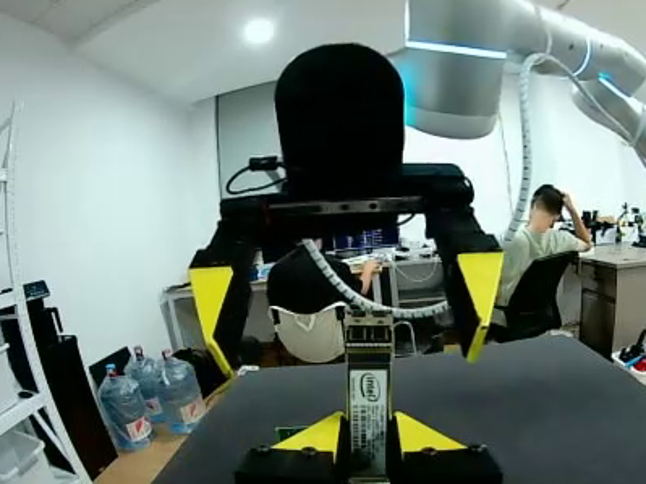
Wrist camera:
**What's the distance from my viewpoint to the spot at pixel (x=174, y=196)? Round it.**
Approx. 2.91 meters.

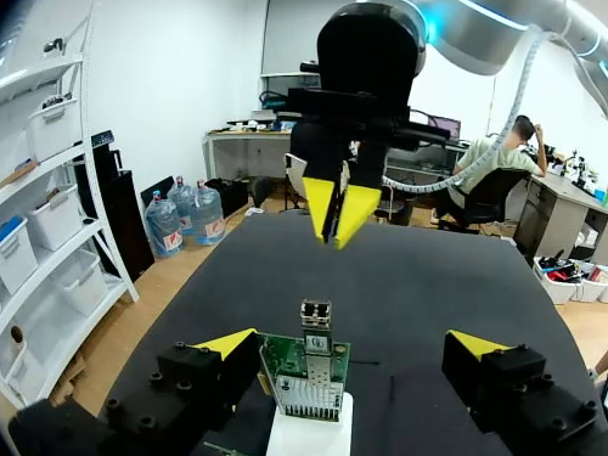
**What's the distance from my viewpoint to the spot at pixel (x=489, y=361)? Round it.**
Approx. 0.06 meters.

